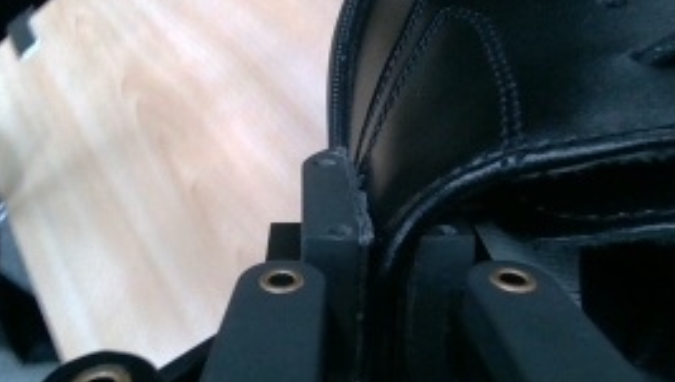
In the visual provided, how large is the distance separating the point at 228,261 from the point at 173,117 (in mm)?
117

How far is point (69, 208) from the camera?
1.224ft

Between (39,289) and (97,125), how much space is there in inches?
4.76

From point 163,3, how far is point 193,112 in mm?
114

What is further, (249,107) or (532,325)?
(249,107)

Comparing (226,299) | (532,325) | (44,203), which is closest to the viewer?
(532,325)

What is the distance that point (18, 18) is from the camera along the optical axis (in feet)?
1.558

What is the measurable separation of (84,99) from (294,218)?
211 millimetres

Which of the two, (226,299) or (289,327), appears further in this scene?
(226,299)

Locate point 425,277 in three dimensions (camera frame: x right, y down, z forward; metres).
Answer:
(0.013, 0.013, 0.084)

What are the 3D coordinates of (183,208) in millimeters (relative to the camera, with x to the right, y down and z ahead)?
(-97, 11, 342)

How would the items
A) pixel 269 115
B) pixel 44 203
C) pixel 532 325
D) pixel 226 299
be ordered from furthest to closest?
pixel 44 203, pixel 269 115, pixel 226 299, pixel 532 325

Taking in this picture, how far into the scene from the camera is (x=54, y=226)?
1.220 ft

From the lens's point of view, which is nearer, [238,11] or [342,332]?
[342,332]

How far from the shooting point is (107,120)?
0.392 m

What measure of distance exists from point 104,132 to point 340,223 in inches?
13.80

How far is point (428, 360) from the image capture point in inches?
3.42

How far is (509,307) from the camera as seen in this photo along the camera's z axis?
0.228ft

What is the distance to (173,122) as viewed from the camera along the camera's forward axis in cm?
37.1

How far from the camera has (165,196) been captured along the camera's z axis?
0.351 m

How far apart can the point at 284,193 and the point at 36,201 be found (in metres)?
0.195

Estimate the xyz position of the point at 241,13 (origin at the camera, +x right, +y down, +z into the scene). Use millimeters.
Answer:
(-69, -128, 388)

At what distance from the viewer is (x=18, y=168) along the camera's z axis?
404 millimetres
